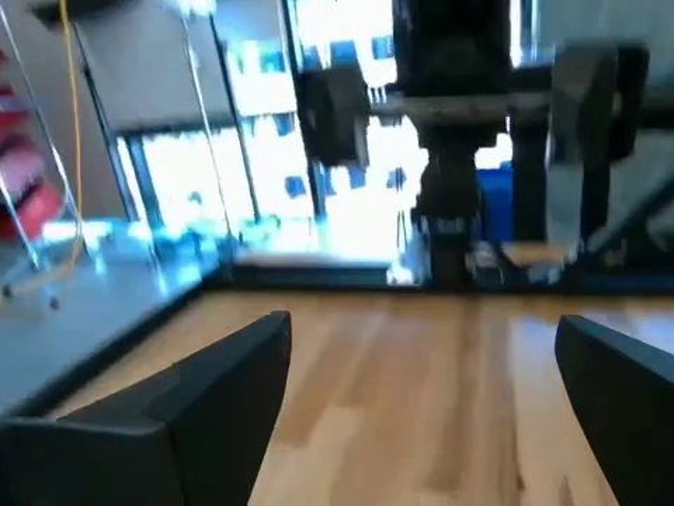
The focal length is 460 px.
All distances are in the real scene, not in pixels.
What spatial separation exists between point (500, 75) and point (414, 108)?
0.184ft

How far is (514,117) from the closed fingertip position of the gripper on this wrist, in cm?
21.0

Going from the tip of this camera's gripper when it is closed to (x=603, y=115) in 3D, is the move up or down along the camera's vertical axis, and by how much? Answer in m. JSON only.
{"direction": "up", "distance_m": 0.092}

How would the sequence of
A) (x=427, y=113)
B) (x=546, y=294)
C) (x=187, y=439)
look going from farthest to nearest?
(x=546, y=294)
(x=427, y=113)
(x=187, y=439)

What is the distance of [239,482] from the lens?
0.08m

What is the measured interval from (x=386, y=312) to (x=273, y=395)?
496 mm

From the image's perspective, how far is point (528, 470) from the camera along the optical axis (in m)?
0.32

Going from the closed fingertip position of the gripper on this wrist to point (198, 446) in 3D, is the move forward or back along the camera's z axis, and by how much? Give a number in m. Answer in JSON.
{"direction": "back", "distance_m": 0.042}

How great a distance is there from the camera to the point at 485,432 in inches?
14.35

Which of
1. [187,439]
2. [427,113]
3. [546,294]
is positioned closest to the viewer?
[187,439]

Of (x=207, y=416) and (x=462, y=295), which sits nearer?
(x=207, y=416)

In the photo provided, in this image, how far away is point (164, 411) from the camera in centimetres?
6.4

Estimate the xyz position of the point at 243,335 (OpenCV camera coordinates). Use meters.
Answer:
(-0.018, 0.016, 0.092)

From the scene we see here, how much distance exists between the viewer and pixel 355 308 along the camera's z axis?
60.7 cm

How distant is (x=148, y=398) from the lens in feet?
0.22

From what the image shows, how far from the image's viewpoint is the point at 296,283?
26.84 inches

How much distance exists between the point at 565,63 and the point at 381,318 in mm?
395

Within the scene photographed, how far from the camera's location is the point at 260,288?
27.68 inches

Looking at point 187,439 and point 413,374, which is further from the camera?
point 413,374

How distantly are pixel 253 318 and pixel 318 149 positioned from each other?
0.39 metres

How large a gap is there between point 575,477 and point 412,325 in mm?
260

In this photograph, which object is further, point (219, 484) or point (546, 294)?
point (546, 294)

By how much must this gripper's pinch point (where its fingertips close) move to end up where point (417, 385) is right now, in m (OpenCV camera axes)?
(0.057, 0.109, 0.328)

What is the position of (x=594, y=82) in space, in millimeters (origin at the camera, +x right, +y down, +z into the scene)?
(131, -87, 218)

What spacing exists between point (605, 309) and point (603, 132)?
14.08 inches

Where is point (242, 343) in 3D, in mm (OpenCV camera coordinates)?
(-17, 17, 87)

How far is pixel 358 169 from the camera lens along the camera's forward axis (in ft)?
0.91
